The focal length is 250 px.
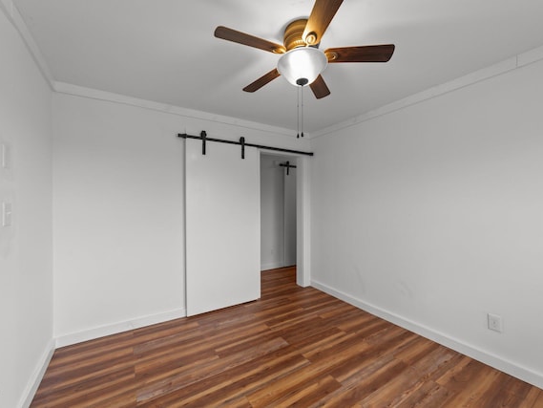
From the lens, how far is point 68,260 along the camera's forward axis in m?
2.29

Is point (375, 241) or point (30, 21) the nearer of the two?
point (30, 21)

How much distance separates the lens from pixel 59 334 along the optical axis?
2254mm

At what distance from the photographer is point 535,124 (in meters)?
1.80

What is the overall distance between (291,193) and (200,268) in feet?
8.94

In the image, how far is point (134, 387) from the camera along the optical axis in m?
1.77

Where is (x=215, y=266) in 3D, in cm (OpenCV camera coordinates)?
(-69, 76, 304)

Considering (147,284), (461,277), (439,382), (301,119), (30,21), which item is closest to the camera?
(30,21)

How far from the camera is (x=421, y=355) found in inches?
84.2

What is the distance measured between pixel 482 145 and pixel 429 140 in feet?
1.40

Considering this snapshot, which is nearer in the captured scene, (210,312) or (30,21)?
(30,21)

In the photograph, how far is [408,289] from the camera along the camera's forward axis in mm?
2599

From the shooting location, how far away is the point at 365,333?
2.50 m

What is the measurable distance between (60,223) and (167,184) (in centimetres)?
100

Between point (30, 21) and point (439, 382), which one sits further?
point (439, 382)

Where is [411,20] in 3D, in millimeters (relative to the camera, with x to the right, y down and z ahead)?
(850, -1110, 1511)

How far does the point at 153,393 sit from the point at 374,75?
2.98 meters

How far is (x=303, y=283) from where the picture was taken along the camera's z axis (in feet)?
12.7

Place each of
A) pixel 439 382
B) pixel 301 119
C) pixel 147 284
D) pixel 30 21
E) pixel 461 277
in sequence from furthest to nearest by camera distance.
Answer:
pixel 301 119 > pixel 147 284 > pixel 461 277 > pixel 439 382 > pixel 30 21

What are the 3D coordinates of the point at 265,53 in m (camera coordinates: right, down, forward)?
(-0.04, -1.10, 1.82)

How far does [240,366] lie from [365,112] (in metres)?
2.94

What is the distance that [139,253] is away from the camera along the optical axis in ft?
8.62

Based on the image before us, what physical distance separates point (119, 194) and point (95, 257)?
65 cm
